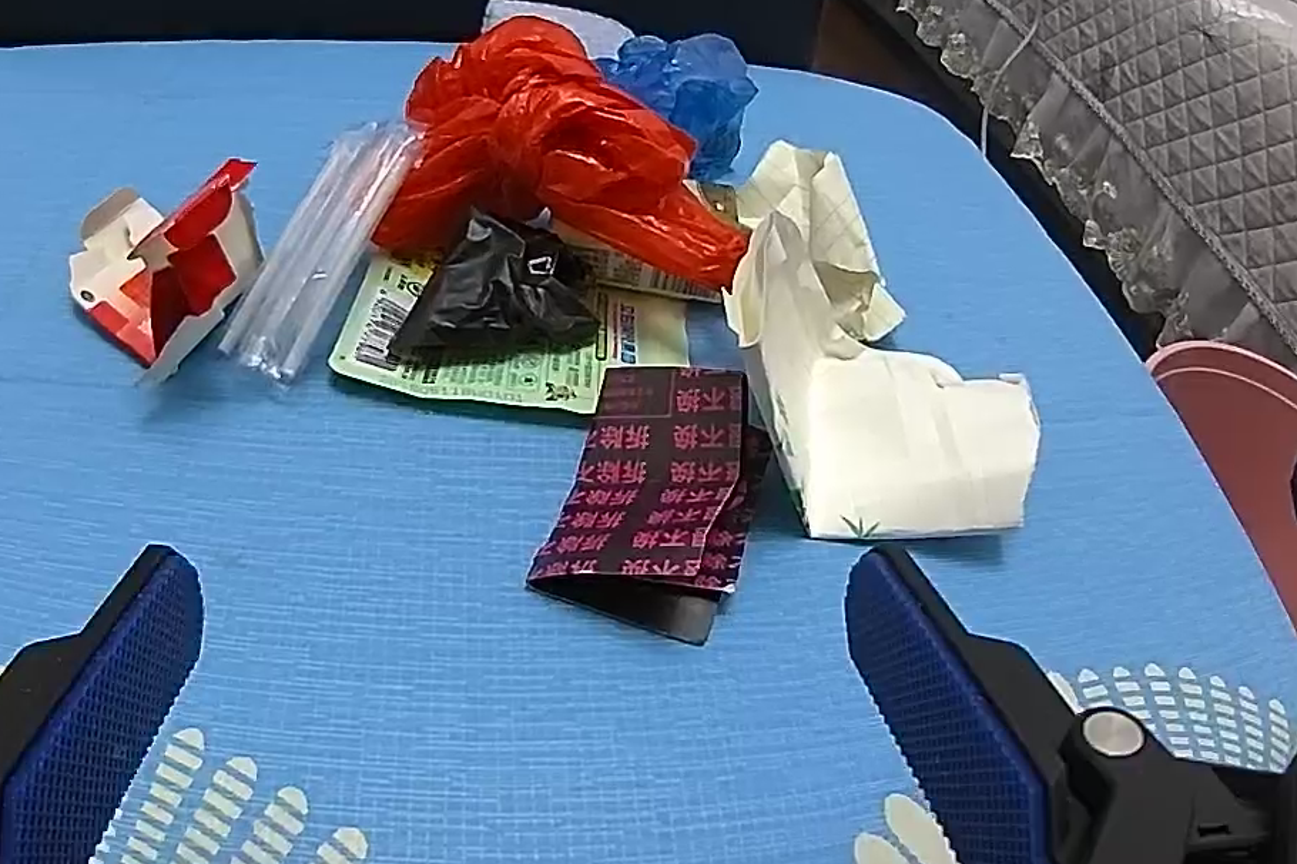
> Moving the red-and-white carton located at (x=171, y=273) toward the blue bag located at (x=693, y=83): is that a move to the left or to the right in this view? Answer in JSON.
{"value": "right"}
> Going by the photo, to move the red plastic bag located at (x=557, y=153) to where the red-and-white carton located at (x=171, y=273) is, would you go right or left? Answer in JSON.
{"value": "left"}
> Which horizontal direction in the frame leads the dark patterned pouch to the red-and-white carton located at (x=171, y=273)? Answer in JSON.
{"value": "left"}
